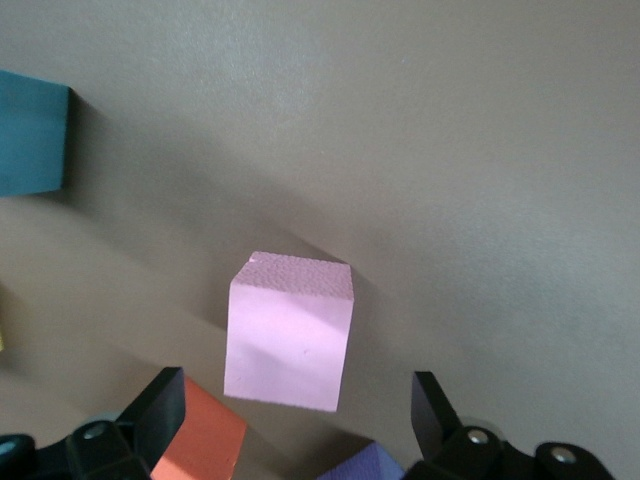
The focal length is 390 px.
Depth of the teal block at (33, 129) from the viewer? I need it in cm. About 20.0cm.
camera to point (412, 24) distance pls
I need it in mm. Its depth is about 206mm.
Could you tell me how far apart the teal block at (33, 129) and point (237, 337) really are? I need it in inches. Somewhere around 6.0in.
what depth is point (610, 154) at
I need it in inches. Close to 8.7in.
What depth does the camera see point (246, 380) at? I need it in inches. Maybe 7.5in.
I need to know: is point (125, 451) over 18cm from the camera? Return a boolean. false
